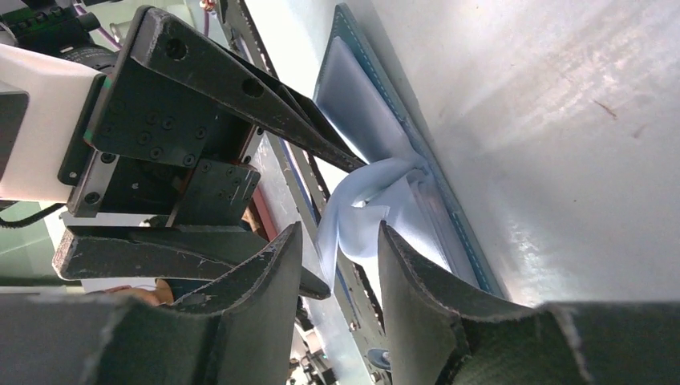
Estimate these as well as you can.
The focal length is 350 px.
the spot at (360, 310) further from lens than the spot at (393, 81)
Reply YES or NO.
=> YES
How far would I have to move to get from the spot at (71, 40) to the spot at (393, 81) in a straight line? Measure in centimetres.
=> 21.0
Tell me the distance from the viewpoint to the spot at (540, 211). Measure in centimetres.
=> 10.1
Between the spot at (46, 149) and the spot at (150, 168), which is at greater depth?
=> spot at (150, 168)
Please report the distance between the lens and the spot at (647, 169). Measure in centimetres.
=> 7.2
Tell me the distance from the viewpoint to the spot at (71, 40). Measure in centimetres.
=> 21.6
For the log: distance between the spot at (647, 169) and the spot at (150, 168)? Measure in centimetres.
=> 18.8
